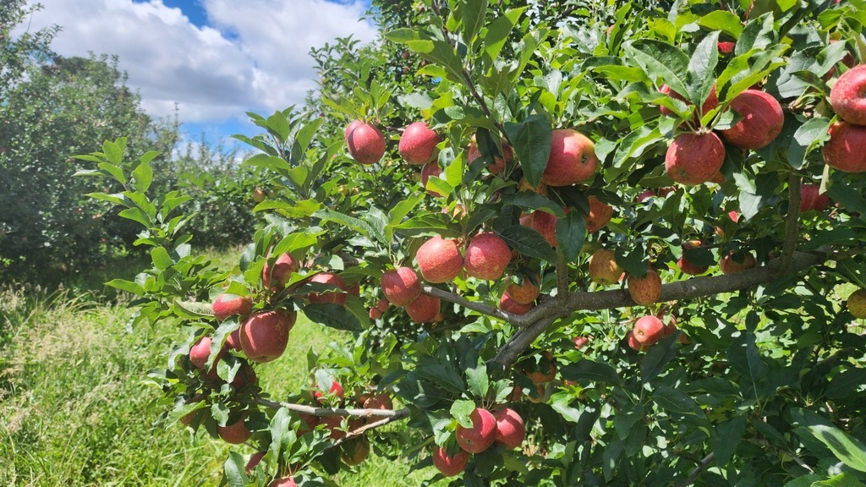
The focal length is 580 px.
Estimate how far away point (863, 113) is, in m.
0.594
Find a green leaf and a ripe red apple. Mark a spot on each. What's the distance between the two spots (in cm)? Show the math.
Green leaf: at (532, 145), depth ≈ 68.2 cm
Ripe red apple: at (755, 119), depth ≈ 63.6 cm
Gap across the image ≈ 23.8 cm
Depth gap = 68.2 − 63.6 = 4.6 cm
Distance = √(gap across the image² + depth gap²) = √(23.8² + 4.6²) = 24.2 cm
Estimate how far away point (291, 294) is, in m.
0.976
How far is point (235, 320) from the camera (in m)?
0.946
